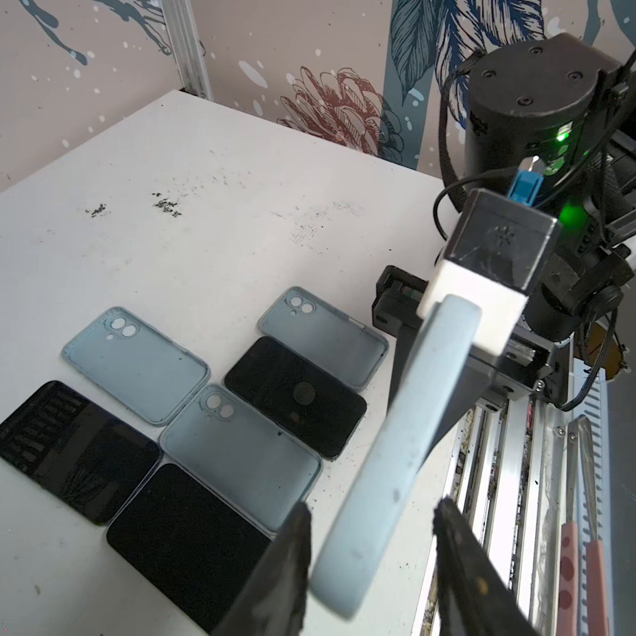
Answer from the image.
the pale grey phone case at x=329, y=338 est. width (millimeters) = 73
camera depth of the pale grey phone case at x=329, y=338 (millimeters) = 437
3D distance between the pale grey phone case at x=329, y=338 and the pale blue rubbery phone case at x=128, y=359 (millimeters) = 221
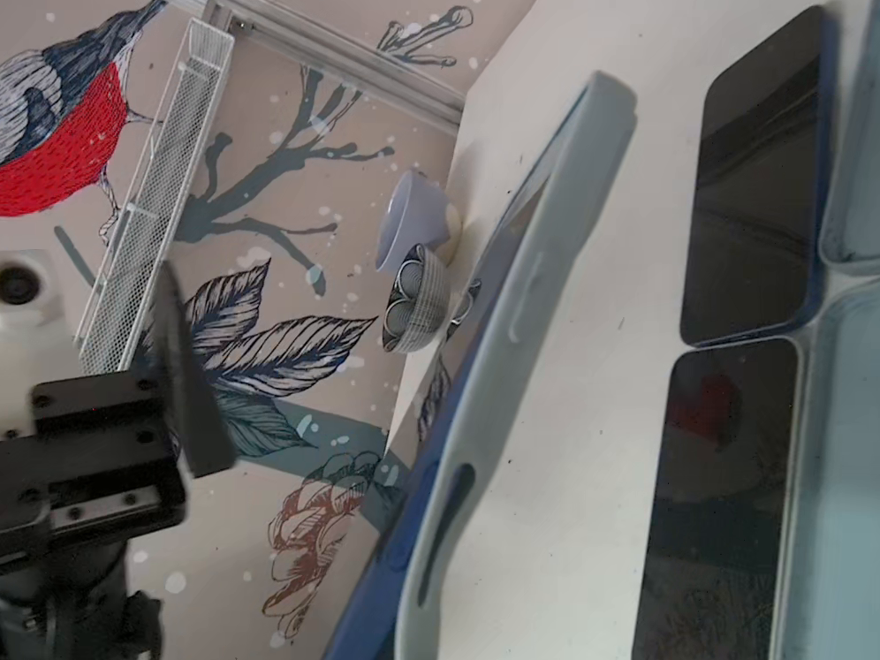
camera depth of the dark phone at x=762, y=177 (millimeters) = 279
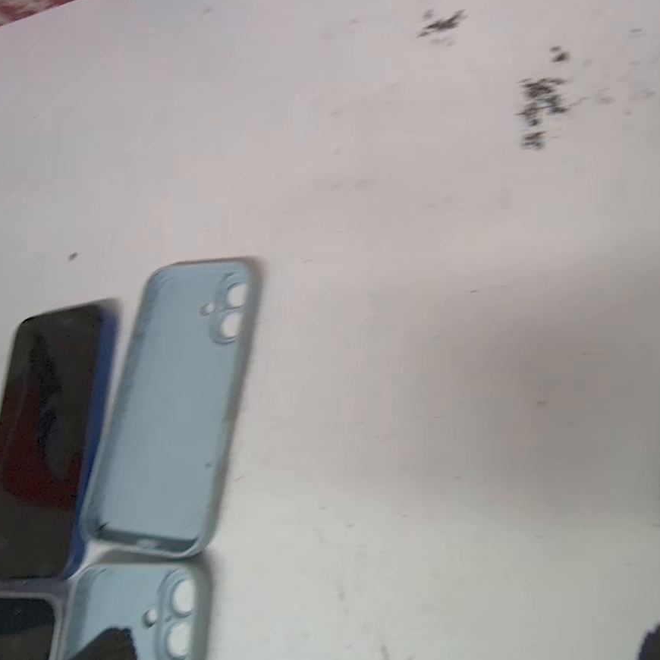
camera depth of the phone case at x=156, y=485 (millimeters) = 273
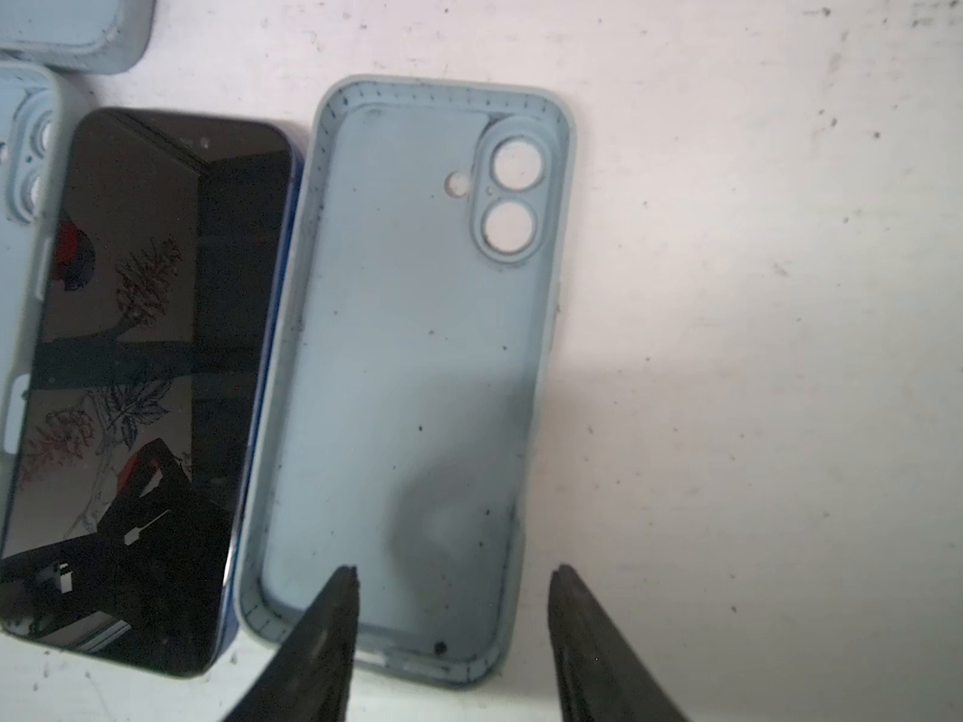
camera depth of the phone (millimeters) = 121
